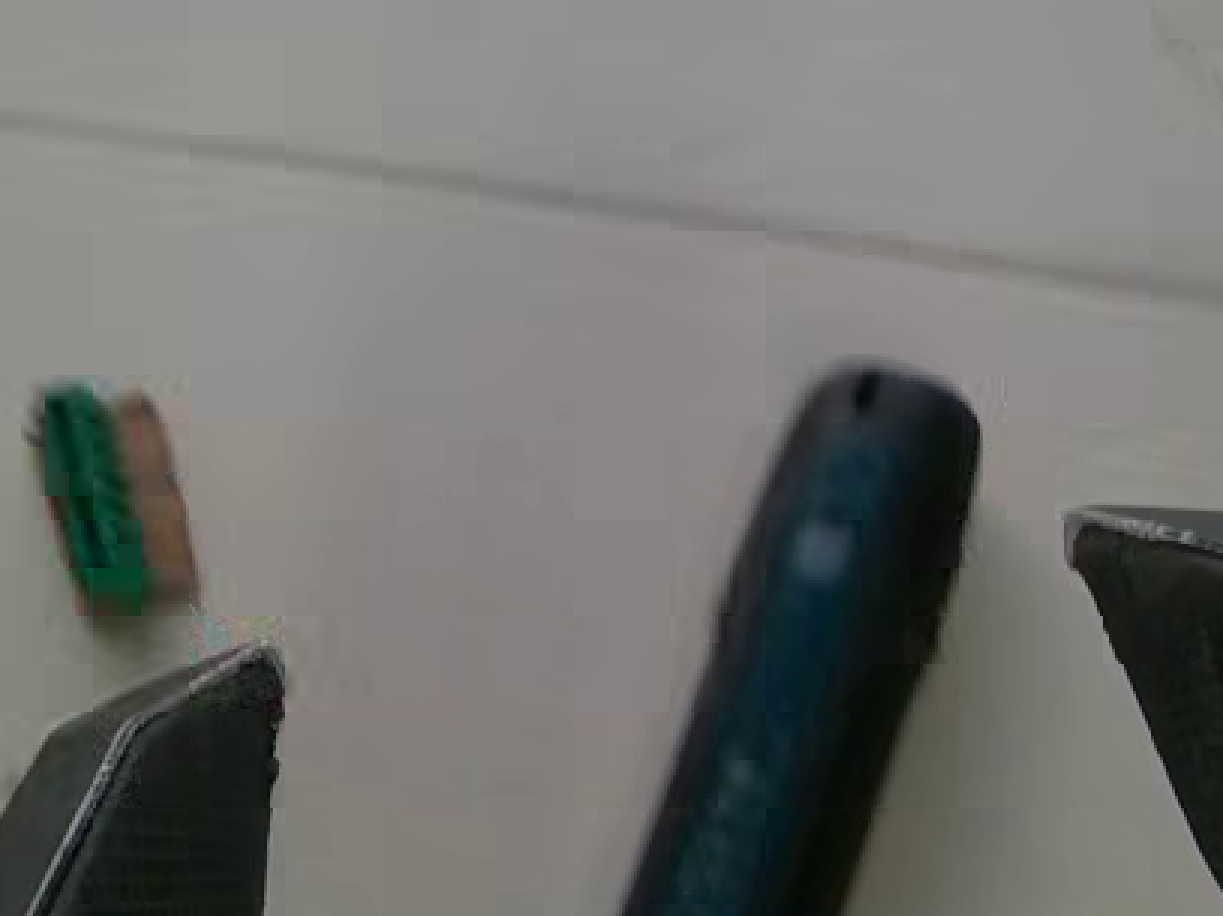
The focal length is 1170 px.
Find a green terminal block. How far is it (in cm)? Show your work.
Pixel: (88, 491)
Opposite edges: (65, 385), (118, 610)
Span in pixels = sqrt((118 - 65)**2 + (610 - 385)**2) = 231 px
True span ~ 4.2 cm
Depth = focal length * true span / span in pixels = 1170 * 4.2 / 231 = 21.3 cm
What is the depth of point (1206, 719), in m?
0.08
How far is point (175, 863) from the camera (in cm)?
7.7
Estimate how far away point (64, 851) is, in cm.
6.7
